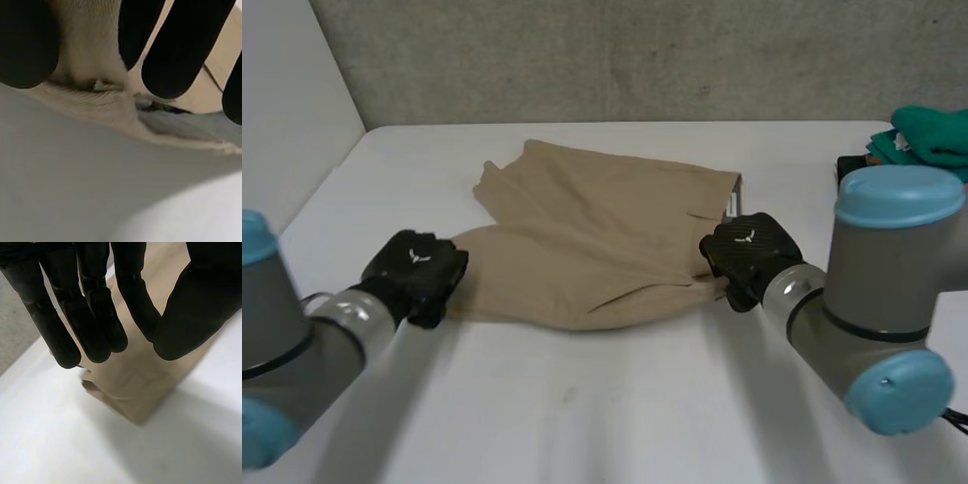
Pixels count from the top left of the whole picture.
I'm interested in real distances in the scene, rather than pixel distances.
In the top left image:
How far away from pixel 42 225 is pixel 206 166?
13.0 cm

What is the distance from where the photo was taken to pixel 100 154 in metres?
0.233

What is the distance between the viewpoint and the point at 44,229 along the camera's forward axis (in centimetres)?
18.4

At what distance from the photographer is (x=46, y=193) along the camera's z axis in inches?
7.72

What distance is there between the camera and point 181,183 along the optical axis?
25.5 centimetres

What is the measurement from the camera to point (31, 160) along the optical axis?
0.203 meters

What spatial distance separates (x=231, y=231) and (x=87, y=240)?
0.320 feet

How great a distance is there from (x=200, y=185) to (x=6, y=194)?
12.4cm

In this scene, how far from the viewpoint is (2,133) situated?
0.669 ft

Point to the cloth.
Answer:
(79,0)

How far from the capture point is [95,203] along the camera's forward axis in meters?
0.209

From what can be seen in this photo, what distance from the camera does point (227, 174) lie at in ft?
0.949

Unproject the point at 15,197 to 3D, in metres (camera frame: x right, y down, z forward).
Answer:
(-0.044, 0.031, 0.185)

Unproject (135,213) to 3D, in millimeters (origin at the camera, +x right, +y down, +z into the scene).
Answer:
(7, 45, 220)
